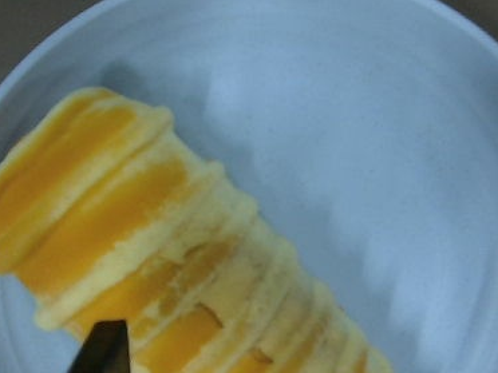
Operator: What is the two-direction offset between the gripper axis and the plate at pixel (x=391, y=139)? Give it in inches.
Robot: right by 1.1 inches, then up by 1.7 inches
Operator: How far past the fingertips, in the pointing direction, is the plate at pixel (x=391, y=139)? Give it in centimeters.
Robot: about 4.5 centimeters
